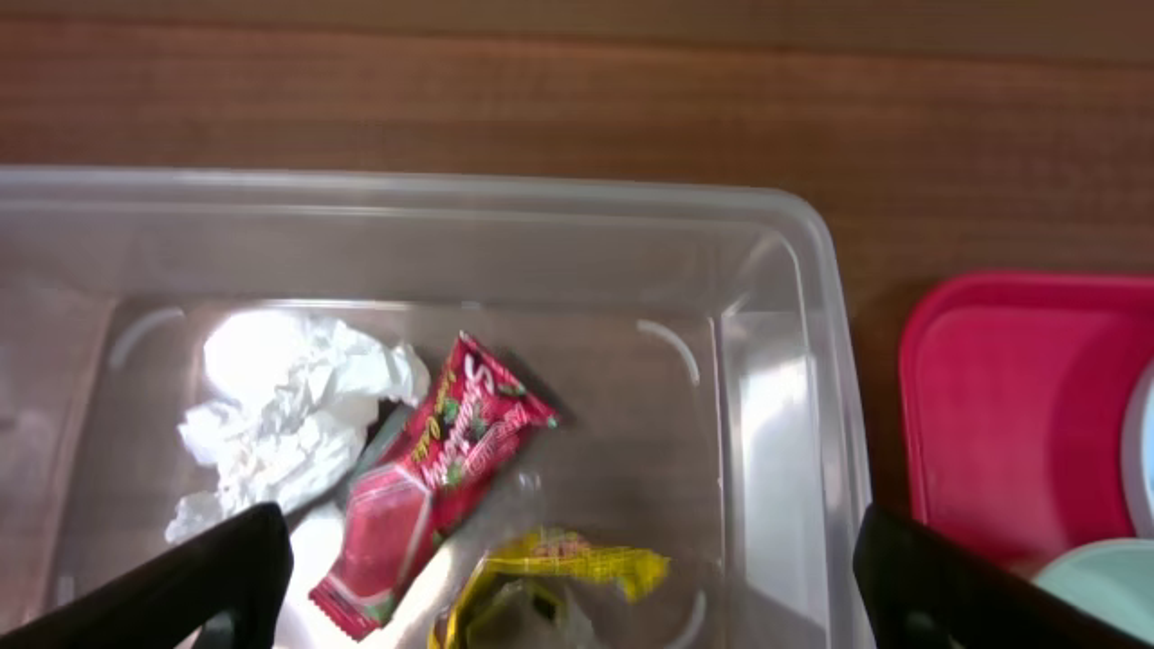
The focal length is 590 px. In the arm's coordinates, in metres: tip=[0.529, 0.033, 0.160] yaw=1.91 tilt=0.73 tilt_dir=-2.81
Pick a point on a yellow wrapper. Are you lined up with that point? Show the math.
Yellow wrapper: pixel (550, 552)
Where the gripper would land if it went straight down: (572, 507)
Gap right in the image: about -0.007 m
Gap up in the image: about -0.014 m
Image right, in the arm's axes = (cos(yaw), sin(yaw)) = (cos(1.91), sin(1.91)) = (-0.333, 0.943)
Image up, in the arm's axes = (-sin(yaw), cos(yaw)) = (-0.943, -0.333)
Move = gap right * image right + gap up * image up = -0.007 * (-0.333, 0.943) + (-0.014) * (-0.943, -0.333) = (0.016, -0.002) m
Goal = tip + move = (0.529, 0.033) + (0.016, -0.002) = (0.545, 0.031) m
Distance to move = sqrt(0.016^2 + (-0.002)^2) = 0.016 m
Lined up (within 0.02 m)? 0.016 < 0.02, so yes
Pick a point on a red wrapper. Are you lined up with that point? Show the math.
Red wrapper: pixel (415, 496)
Where the gripper would land if it went straight down: (572, 507)
Gap right in the image: about -0.061 m
Gap up in the image: about 0.005 m
Image right, in the arm's axes = (cos(yaw), sin(yaw)) = (cos(1.91), sin(1.91)) = (-0.333, 0.943)
Image up, in the arm's axes = (-sin(yaw), cos(yaw)) = (-0.943, -0.333)
Move = gap right * image right + gap up * image up = -0.061 * (-0.333, 0.943) + 0.005 * (-0.943, -0.333) = (0.016, -0.059) m
Goal = tip + move = (0.529, 0.033) + (0.016, -0.059) = (0.545, -0.026) m
Distance to move = sqrt(0.016^2 + (-0.059)^2) = 0.061 m
Lined up (within 0.02 m)? 0.061 >= 0.02, so no
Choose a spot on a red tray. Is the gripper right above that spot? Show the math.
Red tray: pixel (1028, 345)
Where the gripper would land if it went straight down: (572, 507)
Gap right in the image: about 0.215 m
Gap up in the image: about 0.074 m
Image right, in the arm's axes = (cos(yaw), sin(yaw)) = (cos(1.91), sin(1.91)) = (-0.333, 0.943)
Image up, in the arm's axes = (-sin(yaw), cos(yaw)) = (-0.943, -0.333)
Move = gap right * image right + gap up * image up = 0.215 * (-0.333, 0.943) + 0.074 * (-0.943, -0.333) = (-0.141, 0.178) m
Goal = tip + move = (0.529, 0.033) + (-0.141, 0.178) = (0.388, 0.211) m
Distance to move = sqrt((-0.141)^2 + 0.178^2) = 0.227 m
Lined up (within 0.02 m)? 0.227 >= 0.02, so no
